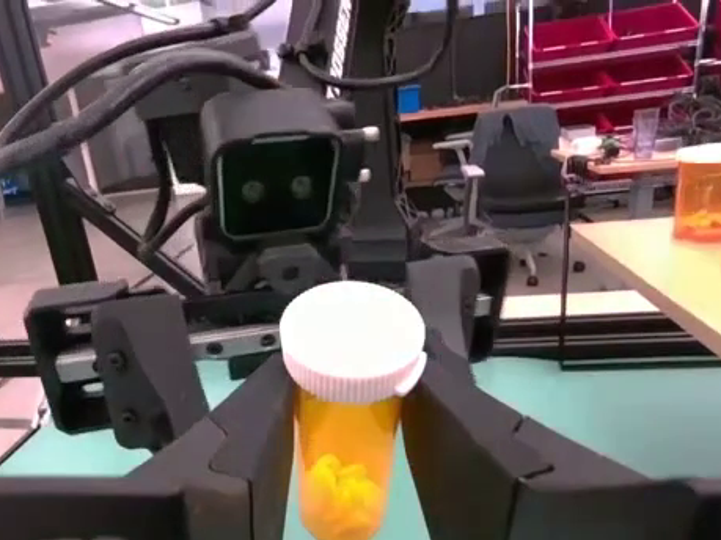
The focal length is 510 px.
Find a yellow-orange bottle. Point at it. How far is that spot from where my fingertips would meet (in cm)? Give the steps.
Where the fingertips would meet: at (343, 370), depth ~ 10.9 cm
Yellow-orange bottle: at (352, 327), depth ~ 9.3 cm
Ahead = object depth - fingertip depth = 9.3 - 10.9 = -1.6 cm
Right of the fingertips ~ 0.0 cm
Down from the fingertips ~ -1.1 cm
Distance = sqrt(ahead**2 + right**2 + down**2) = sqrt((-1.6)**2 + 0.0**2 + (-1.1)**2) = 1.9 cm
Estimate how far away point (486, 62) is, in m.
3.70
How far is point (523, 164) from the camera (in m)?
2.89
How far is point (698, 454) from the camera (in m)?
0.36
